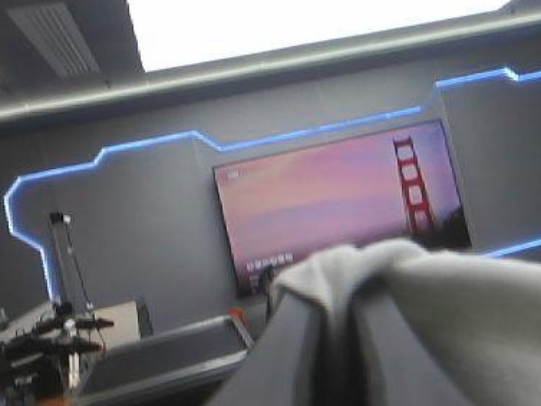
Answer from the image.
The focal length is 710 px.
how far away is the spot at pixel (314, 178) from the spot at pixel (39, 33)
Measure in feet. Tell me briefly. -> The distance is about 5.6 feet.
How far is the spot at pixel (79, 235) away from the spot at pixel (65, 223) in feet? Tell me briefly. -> 0.4 feet or so.
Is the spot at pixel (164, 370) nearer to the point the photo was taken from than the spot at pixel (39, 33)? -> yes
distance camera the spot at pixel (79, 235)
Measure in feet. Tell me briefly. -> Roughly 13.5 feet.
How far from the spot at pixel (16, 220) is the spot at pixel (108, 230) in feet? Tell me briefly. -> Close to 1.6 feet.
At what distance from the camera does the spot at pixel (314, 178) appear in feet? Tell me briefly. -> It's roughly 13.7 feet from the lens.
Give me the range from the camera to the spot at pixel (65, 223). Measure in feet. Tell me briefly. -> Roughly 13.4 feet.
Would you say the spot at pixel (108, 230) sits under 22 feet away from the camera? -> yes
